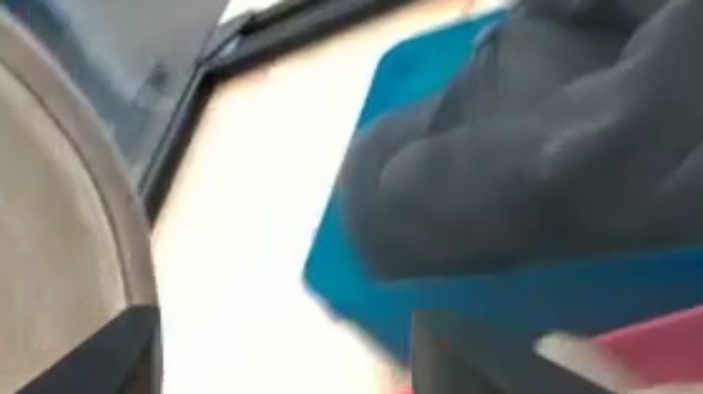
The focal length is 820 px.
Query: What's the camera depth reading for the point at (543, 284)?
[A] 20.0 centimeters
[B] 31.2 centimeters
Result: B
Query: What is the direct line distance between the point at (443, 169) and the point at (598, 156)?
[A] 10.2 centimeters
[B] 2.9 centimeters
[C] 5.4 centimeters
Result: C
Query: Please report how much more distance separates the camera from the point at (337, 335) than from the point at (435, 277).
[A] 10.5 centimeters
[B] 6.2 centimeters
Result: A
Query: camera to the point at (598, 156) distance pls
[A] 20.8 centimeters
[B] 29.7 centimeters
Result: B
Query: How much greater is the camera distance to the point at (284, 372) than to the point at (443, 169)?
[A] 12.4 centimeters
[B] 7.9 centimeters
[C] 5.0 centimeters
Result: A
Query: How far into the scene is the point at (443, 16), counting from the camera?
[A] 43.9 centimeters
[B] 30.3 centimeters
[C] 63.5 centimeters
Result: C
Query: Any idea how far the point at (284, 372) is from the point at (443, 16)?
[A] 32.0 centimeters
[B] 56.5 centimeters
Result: A
